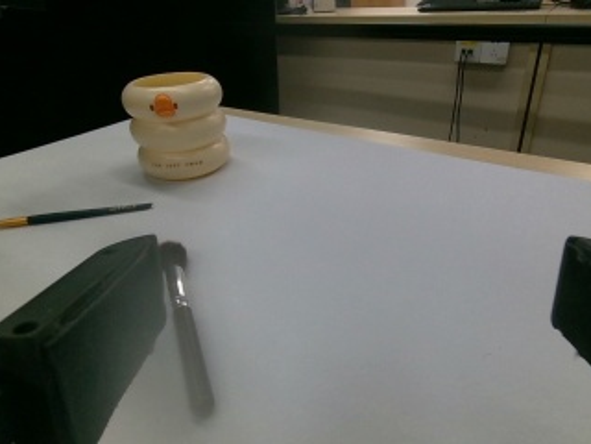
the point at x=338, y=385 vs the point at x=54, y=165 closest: The point at x=338, y=385
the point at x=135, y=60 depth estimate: 1.045 m
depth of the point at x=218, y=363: 0.223 m
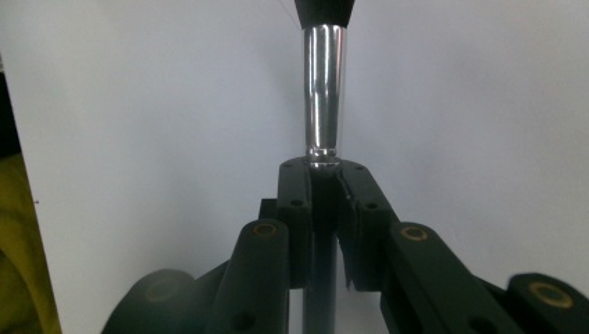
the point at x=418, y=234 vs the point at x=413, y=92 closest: The point at x=418, y=234
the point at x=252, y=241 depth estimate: 0.064 m
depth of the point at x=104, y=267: 0.163 m
